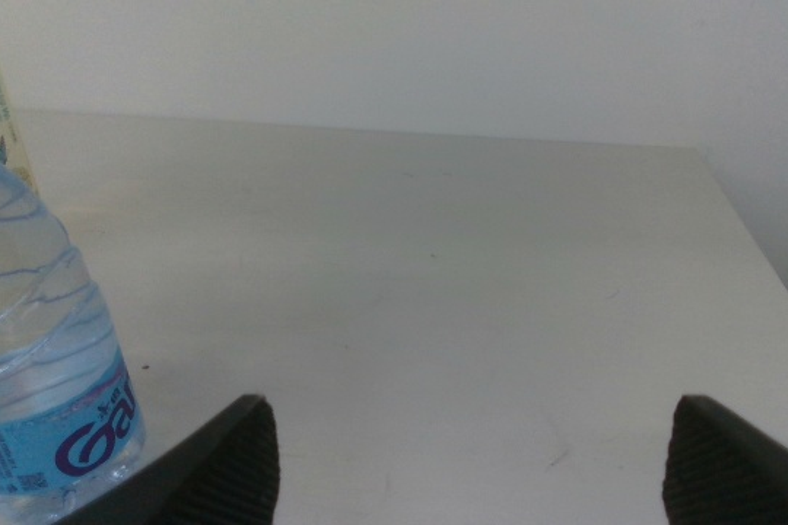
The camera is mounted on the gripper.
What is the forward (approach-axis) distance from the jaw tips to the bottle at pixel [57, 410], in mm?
94

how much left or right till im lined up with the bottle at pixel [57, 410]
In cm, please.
left 13.9

